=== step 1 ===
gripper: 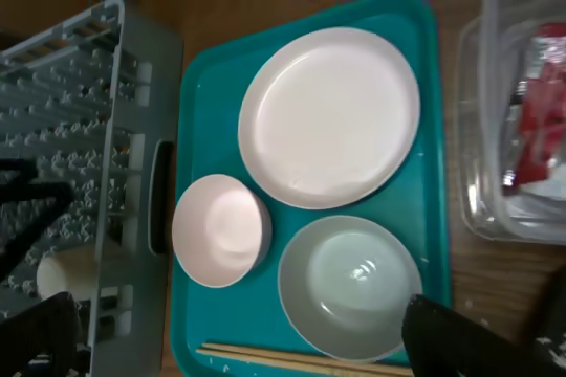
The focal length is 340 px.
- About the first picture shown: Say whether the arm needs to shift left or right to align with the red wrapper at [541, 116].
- Right
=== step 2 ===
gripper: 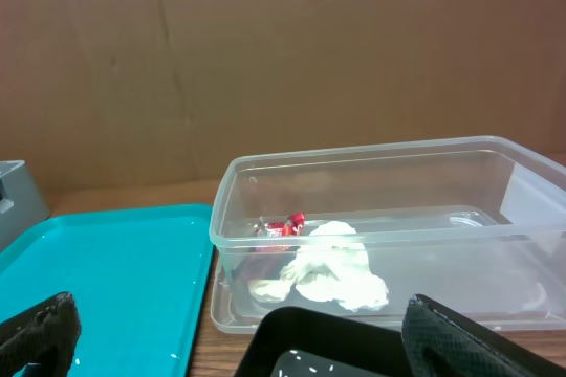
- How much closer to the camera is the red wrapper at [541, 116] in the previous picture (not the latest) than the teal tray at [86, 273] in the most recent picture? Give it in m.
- 0.181 m
